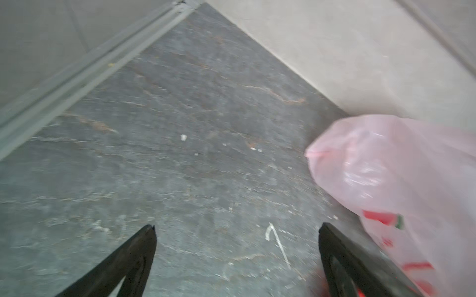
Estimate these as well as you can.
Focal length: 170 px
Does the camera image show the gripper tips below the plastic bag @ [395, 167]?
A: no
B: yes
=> B: yes
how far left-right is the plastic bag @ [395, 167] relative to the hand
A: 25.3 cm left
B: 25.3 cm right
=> B: 25.3 cm right
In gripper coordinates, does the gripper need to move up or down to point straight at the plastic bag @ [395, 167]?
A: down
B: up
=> A: down
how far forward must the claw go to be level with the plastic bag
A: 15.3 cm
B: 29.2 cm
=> A: 15.3 cm
